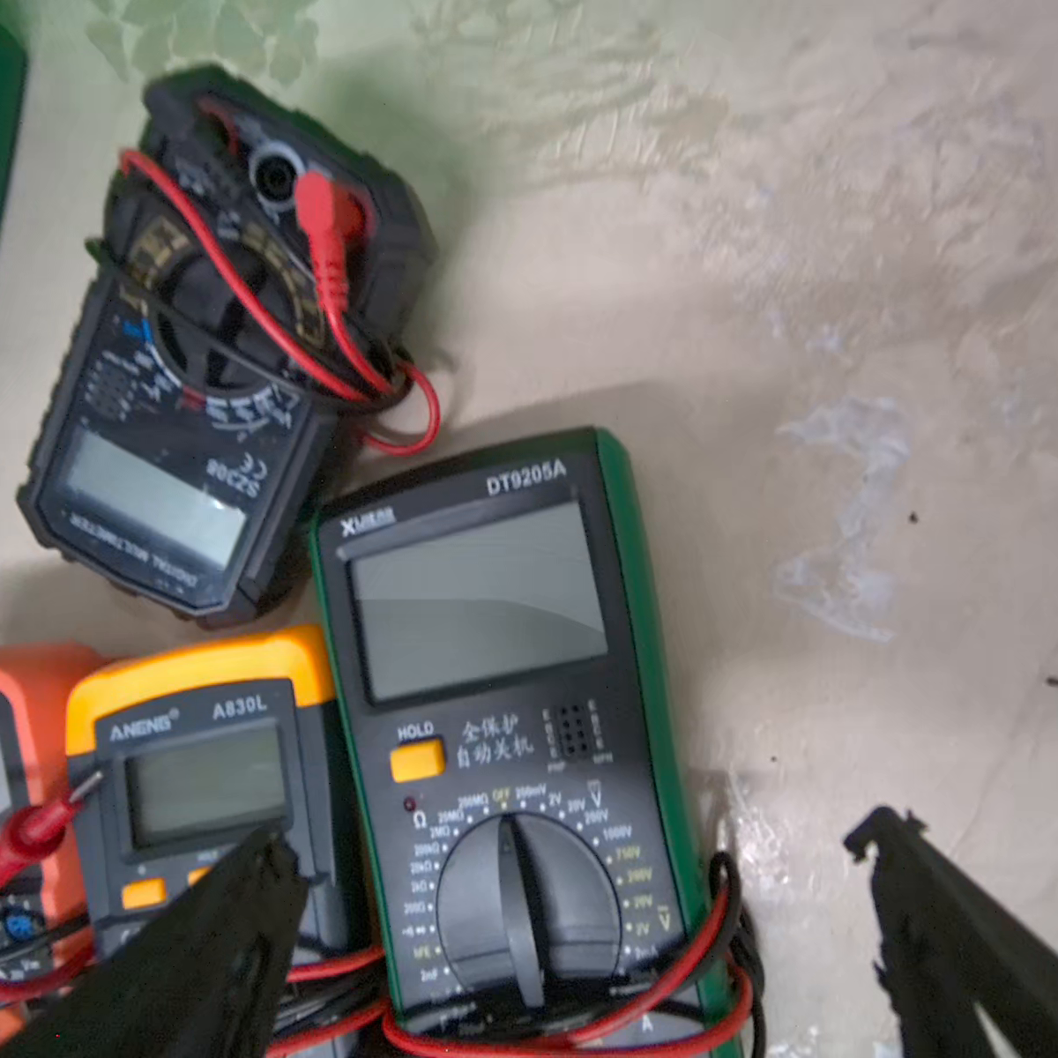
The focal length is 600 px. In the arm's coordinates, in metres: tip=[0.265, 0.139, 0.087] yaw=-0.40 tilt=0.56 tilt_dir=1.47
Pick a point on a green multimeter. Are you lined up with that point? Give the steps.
Green multimeter: at (481, 563)
Spot straight below the gripper: (617, 776)
Offset right in the picture ≈ -0.033 m
Offset up in the picture ≈ 0.045 m
Picture right, in the arm's axes = (cos(yaw), sin(yaw)) = (cos(-0.40), sin(-0.40)) = (0.921, -0.389)
Picture up, in the arm's axes = (-sin(yaw), cos(yaw)) = (0.389, 0.921)
Move = offset right × picture right + offset up × picture up = -0.033 × (0.921, -0.389) + 0.045 × (0.389, 0.921) = (-0.013, 0.054) m
Target = tip + move = (0.265, 0.139) + (-0.013, 0.054) = (0.252, 0.193) m
Distance to move = √((-0.013)² + 0.054²) = 0.056 m
Lined up (within 0.02 m)? 0.056 ≥ 0.02, so no
